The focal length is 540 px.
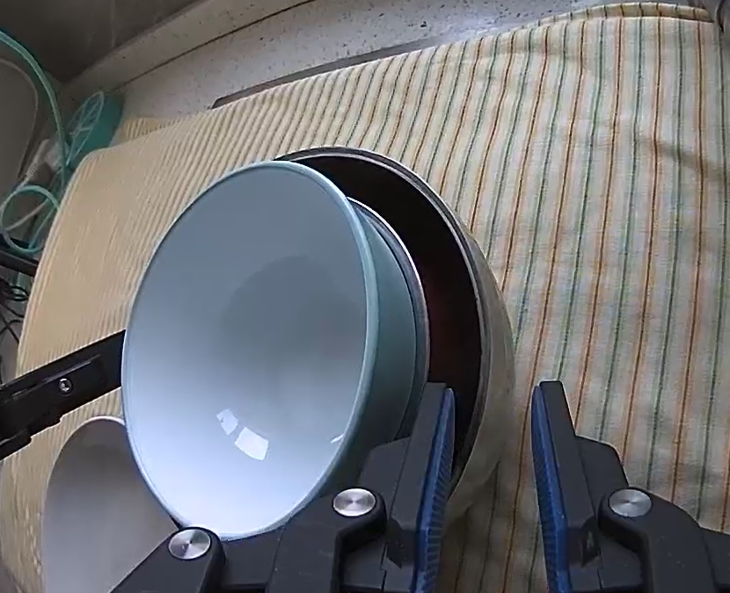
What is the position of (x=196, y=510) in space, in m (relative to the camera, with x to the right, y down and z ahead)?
(-0.050, 0.060, 0.141)

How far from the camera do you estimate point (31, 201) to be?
56.1 cm

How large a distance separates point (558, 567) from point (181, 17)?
0.573 metres

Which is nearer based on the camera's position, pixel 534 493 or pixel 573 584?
pixel 573 584

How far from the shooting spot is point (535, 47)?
0.239 meters

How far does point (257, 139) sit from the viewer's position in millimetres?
339

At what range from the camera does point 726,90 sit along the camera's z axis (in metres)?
0.176

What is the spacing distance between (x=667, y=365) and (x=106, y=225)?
42.2 cm

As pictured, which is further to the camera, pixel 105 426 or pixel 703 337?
pixel 105 426

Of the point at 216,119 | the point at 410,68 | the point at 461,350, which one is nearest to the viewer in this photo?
the point at 461,350

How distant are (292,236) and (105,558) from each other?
0.252 meters

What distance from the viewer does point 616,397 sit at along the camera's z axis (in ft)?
0.556

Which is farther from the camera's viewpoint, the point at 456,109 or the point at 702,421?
the point at 456,109

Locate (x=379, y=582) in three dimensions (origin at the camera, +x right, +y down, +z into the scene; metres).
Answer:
(0.000, 0.039, 0.068)

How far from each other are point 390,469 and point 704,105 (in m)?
0.190

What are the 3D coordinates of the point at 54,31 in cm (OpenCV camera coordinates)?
(-41.8, -31.5, 55.1)

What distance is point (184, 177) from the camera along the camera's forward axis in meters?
0.371

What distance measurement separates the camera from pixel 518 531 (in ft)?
0.575

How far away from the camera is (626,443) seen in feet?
0.531

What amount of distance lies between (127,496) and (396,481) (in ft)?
0.777

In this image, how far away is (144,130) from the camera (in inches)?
20.19

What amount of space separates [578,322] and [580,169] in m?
0.065

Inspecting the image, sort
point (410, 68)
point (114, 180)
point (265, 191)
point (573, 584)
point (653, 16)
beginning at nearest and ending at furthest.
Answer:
point (573, 584), point (265, 191), point (653, 16), point (410, 68), point (114, 180)
